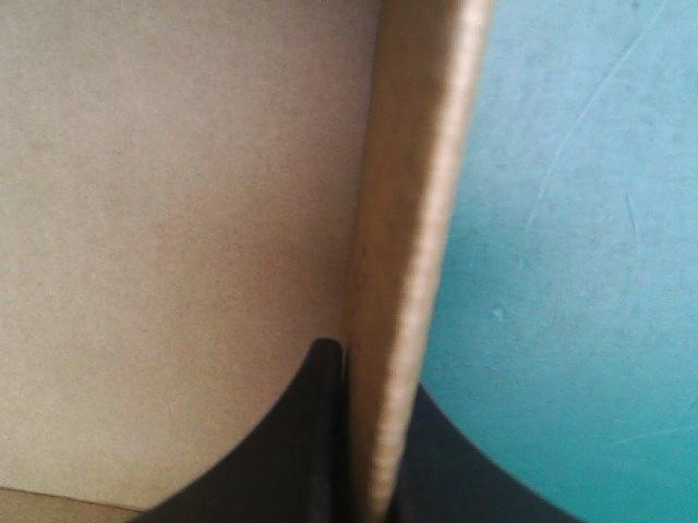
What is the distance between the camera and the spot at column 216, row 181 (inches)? Looks like 6.2 inches.
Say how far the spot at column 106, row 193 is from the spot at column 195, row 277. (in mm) That's roughly 36 millimetres.
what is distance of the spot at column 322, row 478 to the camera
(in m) That's 0.069 metres.
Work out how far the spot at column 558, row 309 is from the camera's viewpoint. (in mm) Around 161 millimetres.
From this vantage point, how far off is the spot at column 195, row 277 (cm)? Roughly 16.3 centimetres from the viewpoint.
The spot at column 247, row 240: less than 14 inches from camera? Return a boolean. true
